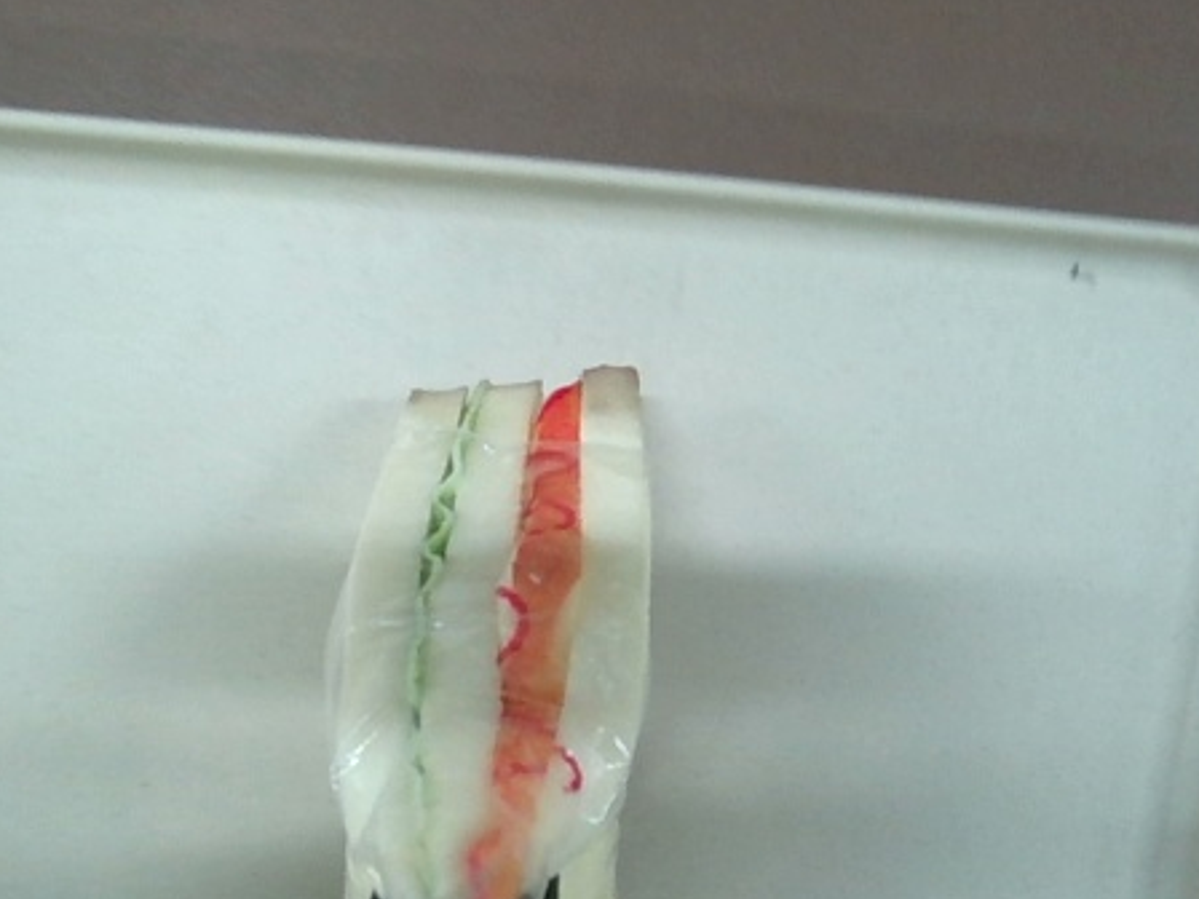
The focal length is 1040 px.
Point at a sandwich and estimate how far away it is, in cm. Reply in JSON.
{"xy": [491, 683], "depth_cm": 14.3}
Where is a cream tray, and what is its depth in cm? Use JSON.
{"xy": [12, 469], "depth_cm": 21.5}
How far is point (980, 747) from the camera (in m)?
0.248
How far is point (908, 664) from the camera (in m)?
0.242
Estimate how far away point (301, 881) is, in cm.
23.6
